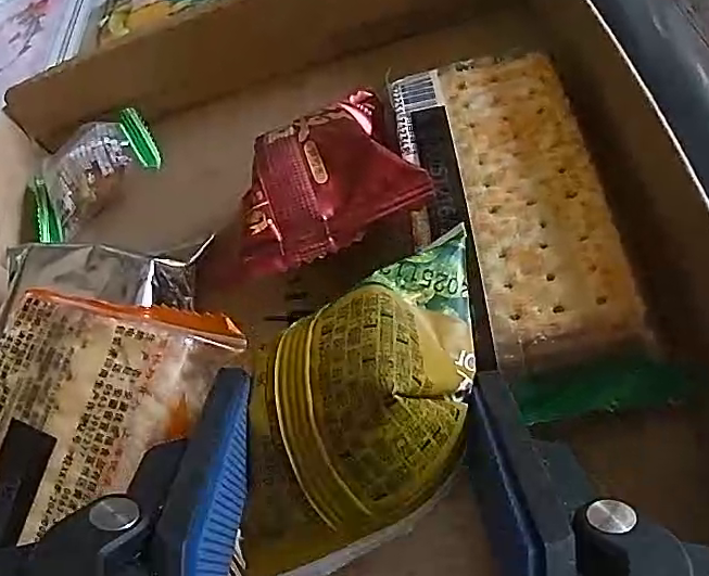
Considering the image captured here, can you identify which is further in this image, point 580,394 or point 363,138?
point 363,138

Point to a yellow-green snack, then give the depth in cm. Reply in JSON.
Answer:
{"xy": [374, 399], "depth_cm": 10.8}

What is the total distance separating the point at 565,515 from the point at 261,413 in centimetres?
5.6

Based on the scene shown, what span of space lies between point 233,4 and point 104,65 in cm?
5.5

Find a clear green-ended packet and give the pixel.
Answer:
[91, 171]

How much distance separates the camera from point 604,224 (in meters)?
0.141

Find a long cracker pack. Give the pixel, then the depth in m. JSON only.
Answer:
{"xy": [536, 204], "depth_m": 0.148}

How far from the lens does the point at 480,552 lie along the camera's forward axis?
132 mm

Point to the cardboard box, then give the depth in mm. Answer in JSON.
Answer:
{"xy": [254, 52], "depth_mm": 221}

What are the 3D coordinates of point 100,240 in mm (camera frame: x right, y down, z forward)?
(-87, -15, 216)

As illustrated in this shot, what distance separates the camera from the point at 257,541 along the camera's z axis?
0.114 m

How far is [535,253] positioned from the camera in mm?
141

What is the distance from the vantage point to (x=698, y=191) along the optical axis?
4.63 inches

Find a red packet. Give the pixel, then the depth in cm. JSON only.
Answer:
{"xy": [319, 188], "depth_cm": 15.1}

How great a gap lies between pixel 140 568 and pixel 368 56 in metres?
0.186

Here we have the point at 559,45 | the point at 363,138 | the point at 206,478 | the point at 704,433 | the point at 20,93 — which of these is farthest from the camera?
the point at 20,93

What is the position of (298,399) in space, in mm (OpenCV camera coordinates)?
(-10, 19, 113)

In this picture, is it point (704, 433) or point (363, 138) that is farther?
point (363, 138)

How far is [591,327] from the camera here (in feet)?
0.426

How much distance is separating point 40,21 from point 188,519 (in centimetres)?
35.7

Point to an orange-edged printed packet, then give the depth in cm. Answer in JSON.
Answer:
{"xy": [80, 399], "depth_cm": 13.2}

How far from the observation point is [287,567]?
0.373 feet

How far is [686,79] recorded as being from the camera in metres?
0.177
